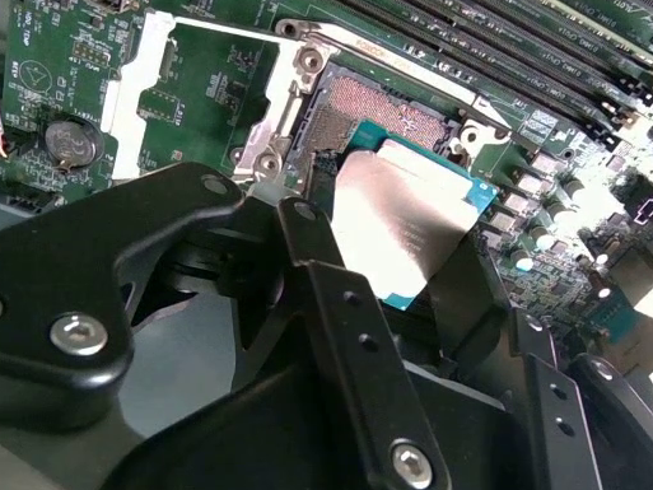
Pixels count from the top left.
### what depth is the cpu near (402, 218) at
~5.8 in.

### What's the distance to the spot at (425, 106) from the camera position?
~7.9 in.

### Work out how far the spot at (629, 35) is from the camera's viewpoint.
~7.1 in.

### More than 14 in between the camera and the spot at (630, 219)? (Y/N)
N.

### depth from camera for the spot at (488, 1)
~6.9 in.

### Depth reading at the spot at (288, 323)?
~3.6 in.

